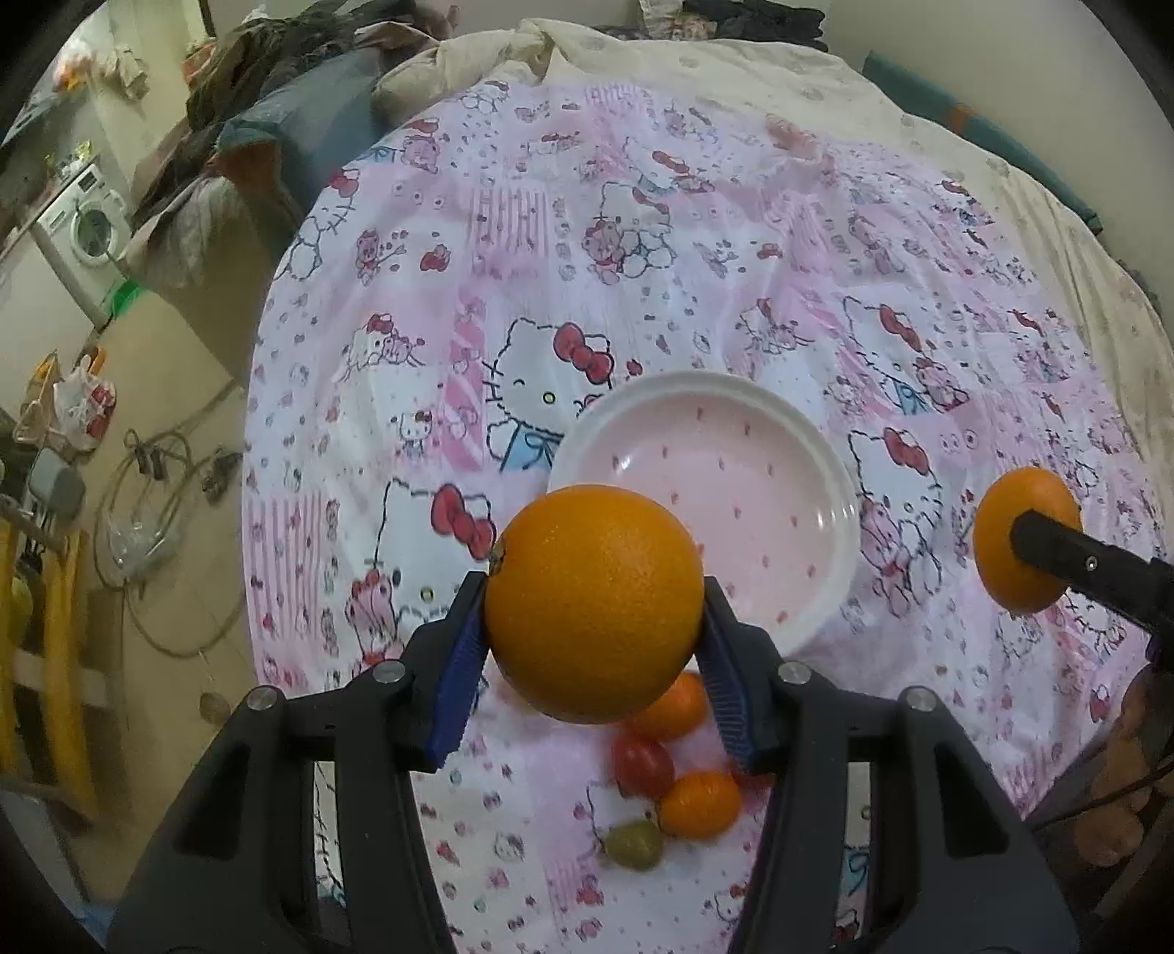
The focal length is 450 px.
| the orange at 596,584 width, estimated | 2.0 inches |
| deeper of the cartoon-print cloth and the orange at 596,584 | the cartoon-print cloth |
